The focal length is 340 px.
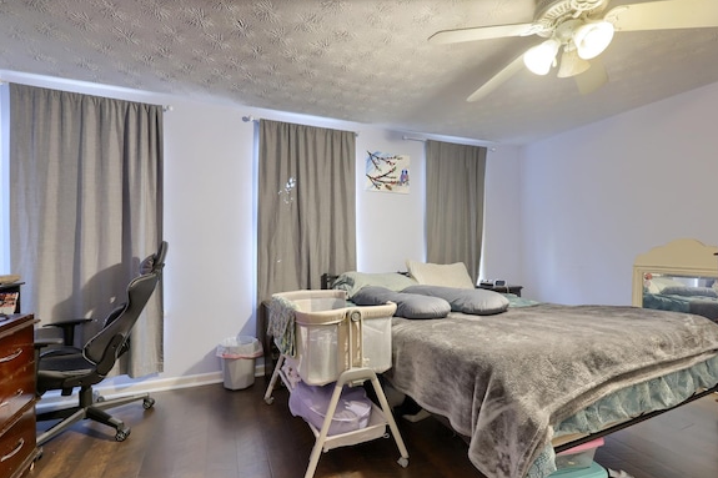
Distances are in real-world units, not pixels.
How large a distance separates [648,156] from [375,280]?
2616mm

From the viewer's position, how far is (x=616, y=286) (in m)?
3.31

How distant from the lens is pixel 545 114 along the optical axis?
3211mm

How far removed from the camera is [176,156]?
2.86 meters

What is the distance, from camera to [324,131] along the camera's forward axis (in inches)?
130

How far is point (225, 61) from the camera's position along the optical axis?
2241 mm

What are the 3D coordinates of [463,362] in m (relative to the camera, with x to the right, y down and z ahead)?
(0.43, 0.51, 1.38)

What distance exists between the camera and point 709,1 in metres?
1.35

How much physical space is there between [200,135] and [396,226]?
2.07m

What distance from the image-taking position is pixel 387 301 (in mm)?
2224

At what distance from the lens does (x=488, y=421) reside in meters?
1.20

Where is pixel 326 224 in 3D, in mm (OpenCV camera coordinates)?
(-316, -140, 3269)

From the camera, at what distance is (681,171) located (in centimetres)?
283

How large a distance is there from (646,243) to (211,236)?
3847 mm

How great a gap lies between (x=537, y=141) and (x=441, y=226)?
1.60 m

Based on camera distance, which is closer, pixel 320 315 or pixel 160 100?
pixel 320 315

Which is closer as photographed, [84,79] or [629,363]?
[629,363]

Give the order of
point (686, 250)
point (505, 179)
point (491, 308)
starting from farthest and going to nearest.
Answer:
point (505, 179)
point (686, 250)
point (491, 308)

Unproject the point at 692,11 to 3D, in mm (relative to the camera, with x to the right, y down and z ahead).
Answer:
(1324, -901, 1406)

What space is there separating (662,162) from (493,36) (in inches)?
93.1

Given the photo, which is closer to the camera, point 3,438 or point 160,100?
point 3,438

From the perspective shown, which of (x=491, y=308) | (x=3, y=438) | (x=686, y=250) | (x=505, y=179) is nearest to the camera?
(x=3, y=438)

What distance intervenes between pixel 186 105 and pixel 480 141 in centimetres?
315
